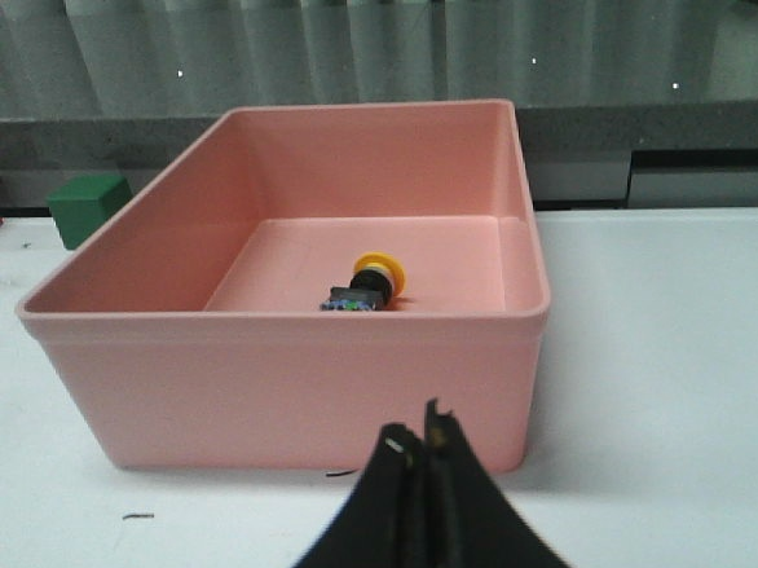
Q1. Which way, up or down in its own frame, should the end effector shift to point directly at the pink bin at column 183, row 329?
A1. Down

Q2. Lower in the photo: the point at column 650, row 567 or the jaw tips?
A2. The point at column 650, row 567

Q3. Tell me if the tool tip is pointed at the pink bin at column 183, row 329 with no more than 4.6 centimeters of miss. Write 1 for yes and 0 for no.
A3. 0

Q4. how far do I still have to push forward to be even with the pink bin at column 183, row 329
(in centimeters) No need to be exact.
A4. About 16 centimeters

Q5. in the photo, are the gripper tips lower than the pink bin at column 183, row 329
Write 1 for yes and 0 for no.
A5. 1

